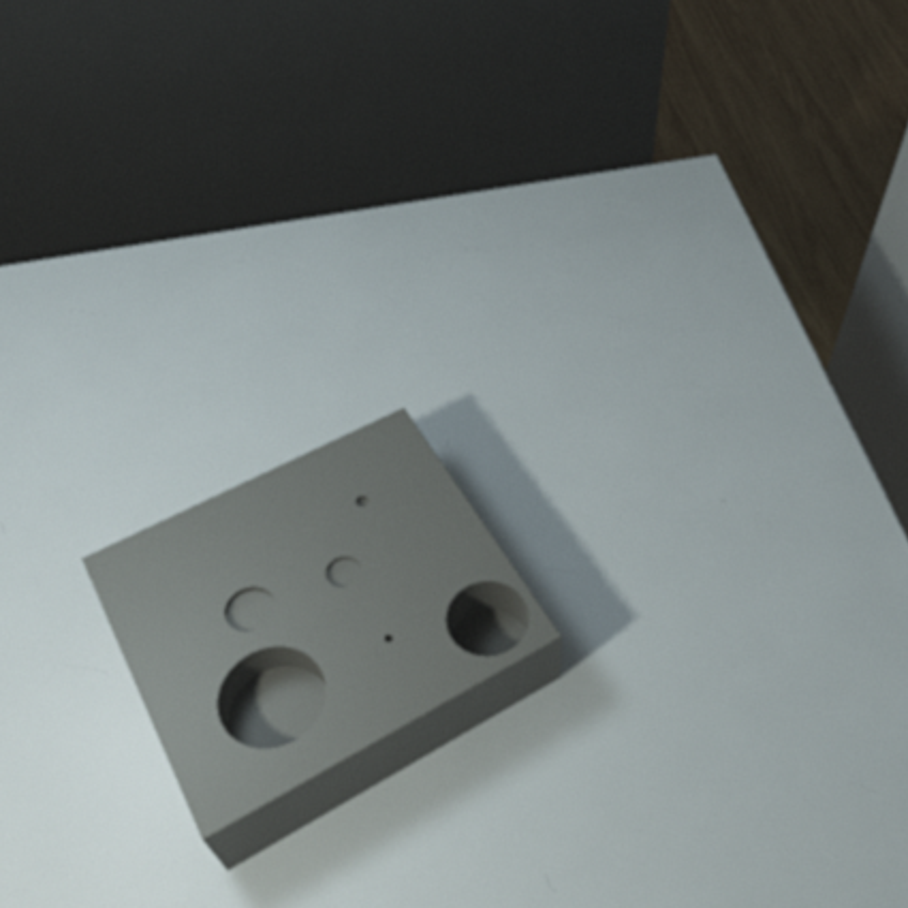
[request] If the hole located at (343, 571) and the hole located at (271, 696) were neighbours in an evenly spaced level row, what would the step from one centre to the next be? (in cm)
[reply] 7.5 centimetres
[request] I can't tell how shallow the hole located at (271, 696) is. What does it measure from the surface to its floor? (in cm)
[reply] 2.4 centimetres
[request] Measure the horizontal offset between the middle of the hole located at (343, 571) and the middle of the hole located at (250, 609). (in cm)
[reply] 5.1 centimetres
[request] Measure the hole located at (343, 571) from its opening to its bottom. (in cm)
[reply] 0.4 centimetres
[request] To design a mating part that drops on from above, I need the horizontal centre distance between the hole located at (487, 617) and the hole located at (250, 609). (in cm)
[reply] 12.3 centimetres
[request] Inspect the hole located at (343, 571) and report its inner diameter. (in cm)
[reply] 1.9 centimetres
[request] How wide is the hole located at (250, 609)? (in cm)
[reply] 2.6 centimetres
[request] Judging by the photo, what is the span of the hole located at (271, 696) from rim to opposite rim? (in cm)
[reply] 5.3 centimetres
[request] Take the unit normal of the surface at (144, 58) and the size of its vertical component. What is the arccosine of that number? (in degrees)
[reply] 90 deg
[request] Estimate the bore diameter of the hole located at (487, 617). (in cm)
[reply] 4.3 centimetres
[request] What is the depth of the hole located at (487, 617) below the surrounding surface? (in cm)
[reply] 3.2 centimetres
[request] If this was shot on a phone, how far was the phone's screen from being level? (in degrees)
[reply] 35 deg
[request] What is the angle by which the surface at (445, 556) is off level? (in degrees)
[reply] 0 deg
